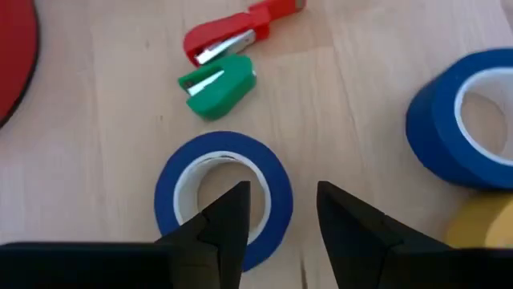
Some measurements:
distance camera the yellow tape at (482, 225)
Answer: From where the picture was taken, the yellow tape at (482, 225) is about 4.4 inches away.
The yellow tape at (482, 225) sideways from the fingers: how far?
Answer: To be in line with the yellow tape at (482, 225), the fingertips should slide 3.4 inches to the right.
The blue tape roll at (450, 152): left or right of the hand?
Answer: To reach the blue tape roll at (450, 152), the hand has to go right.
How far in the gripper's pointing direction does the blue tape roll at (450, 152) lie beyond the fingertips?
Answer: The along-axis distance from the fingertips to the blue tape roll at (450, 152) works out to 0.5 inches.
